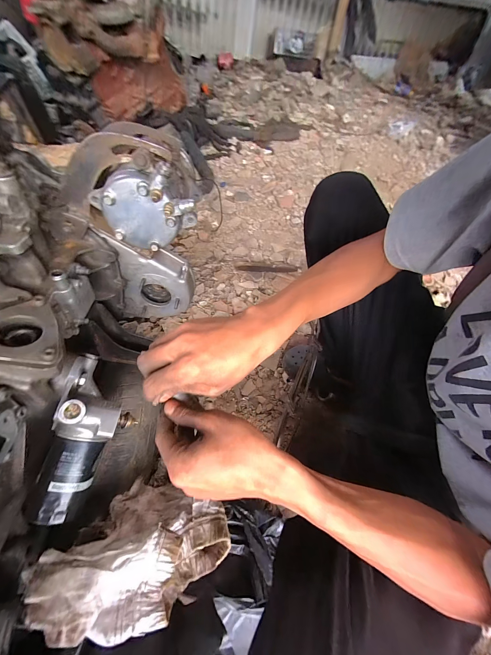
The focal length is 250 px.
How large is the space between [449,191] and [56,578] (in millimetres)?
630

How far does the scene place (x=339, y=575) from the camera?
232mm

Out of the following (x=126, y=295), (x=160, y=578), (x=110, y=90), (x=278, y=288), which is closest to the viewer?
(x=160, y=578)

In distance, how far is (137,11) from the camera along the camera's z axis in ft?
2.777

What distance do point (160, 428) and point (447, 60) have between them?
2.441 m

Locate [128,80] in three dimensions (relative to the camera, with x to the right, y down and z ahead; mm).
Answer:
(-492, -1039, 1038)

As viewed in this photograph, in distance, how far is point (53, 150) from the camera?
89.3 centimetres

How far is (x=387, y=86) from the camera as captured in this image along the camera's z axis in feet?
5.242

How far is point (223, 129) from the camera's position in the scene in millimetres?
1460

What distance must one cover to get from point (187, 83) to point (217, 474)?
1.758 meters

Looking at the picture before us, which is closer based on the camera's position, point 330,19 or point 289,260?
point 289,260

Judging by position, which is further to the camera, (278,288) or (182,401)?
(278,288)

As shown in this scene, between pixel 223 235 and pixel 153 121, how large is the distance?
64.8 centimetres

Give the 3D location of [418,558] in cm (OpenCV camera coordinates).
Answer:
(14.6, 19.6, 20.9)

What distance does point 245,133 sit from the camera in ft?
4.768

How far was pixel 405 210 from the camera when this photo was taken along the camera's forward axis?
0.292 m

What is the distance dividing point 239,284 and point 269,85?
1715mm

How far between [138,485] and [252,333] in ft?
1.459

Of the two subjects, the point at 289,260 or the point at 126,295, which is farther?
the point at 289,260

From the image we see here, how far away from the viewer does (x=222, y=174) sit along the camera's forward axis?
1287 mm

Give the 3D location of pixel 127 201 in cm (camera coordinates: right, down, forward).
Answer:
(-17.2, -18.4, 36.0)

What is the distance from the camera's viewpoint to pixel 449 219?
24.0cm

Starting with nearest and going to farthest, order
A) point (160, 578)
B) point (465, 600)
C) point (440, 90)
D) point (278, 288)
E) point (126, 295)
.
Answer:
point (465, 600) < point (160, 578) < point (126, 295) < point (278, 288) < point (440, 90)
